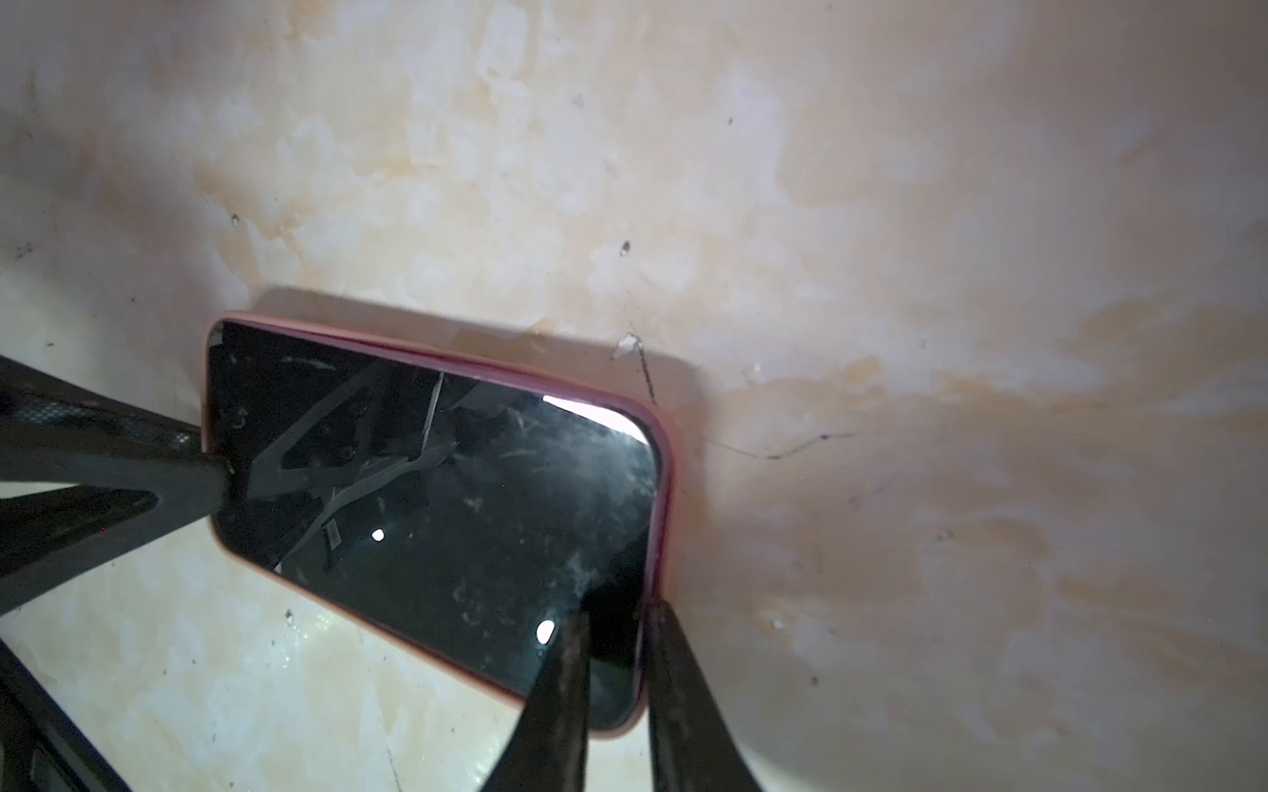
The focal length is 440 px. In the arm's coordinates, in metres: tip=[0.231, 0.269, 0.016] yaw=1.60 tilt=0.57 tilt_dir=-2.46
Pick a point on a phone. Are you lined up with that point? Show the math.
Phone: pixel (456, 493)
Going straight down, the gripper lands at: (610, 629)
Gap right in the picture ≈ -0.039 m
Gap up in the picture ≈ 0.024 m
Picture right, in the arm's axes = (cos(yaw), sin(yaw)) = (cos(1.60), sin(1.60)) = (-0.029, 1.000)
Picture up, in the arm's axes = (-sin(yaw), cos(yaw)) = (-1.000, -0.029)
Move = gap right * picture right + gap up * picture up = -0.039 * (-0.029, 1.000) + 0.024 * (-1.000, -0.029) = (-0.023, -0.040) m
Target = tip + move = (0.231, 0.269) + (-0.023, -0.040) = (0.208, 0.229) m
Length of the move = sqrt((-0.023)^2 + (-0.040)^2) = 0.046 m
Lined up (within 0.02 m)? 0.046 >= 0.02, so no
